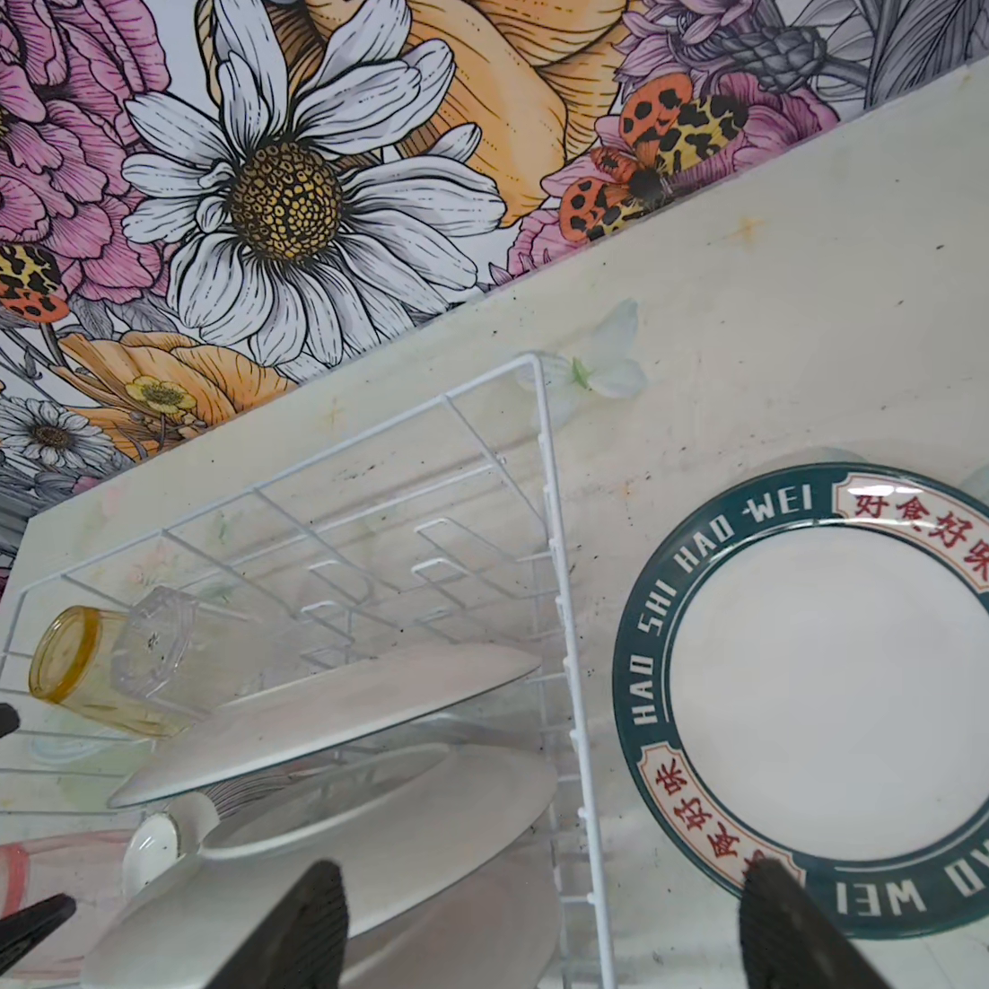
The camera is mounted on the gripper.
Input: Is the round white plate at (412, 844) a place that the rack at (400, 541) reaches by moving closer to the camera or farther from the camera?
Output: closer
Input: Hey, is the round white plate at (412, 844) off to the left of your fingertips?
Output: yes
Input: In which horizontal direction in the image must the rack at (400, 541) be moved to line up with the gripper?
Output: right
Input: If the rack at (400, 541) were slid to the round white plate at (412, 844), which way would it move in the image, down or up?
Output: down
